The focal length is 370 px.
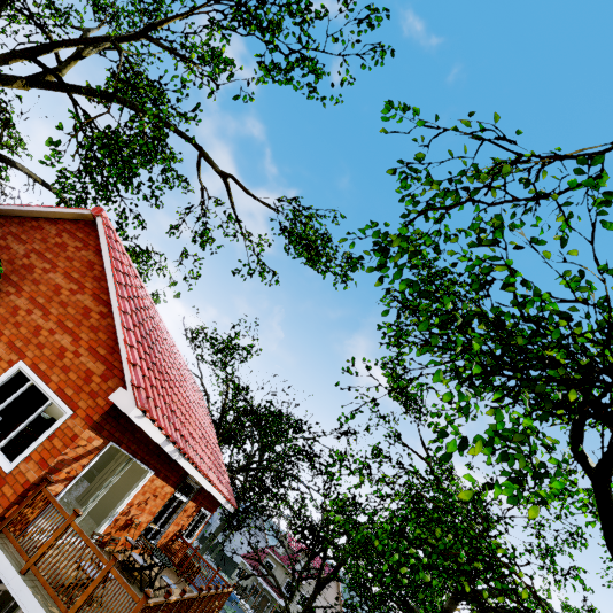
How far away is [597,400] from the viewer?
4.85 m

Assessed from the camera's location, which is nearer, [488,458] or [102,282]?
[488,458]

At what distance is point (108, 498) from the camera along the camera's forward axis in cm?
1187

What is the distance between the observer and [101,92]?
11.8 metres

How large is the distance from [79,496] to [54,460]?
6468 mm

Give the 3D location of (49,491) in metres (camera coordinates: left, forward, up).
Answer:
(4.75, 6.75, -3.40)

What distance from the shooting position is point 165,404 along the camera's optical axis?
9.61m

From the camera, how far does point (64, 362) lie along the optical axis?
8002mm

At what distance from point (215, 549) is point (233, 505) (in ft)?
159

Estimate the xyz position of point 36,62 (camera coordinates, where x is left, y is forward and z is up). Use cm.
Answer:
(836, 1056, 754)

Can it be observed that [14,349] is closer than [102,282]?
Yes

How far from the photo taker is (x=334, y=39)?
9568 mm

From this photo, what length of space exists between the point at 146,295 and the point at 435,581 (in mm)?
11410

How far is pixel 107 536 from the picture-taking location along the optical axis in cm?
1003

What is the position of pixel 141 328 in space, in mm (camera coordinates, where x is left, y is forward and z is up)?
(4434, 9666, -573)

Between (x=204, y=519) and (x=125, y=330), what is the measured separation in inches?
505

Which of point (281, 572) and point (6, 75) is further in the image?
point (281, 572)

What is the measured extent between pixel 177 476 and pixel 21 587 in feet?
20.7

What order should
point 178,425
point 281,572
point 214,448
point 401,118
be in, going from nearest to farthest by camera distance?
point 401,118
point 178,425
point 214,448
point 281,572

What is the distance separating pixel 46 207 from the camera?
10671 mm

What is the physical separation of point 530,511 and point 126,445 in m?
8.33

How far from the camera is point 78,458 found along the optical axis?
741 cm

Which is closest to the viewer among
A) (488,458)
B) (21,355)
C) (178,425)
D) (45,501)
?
(488,458)
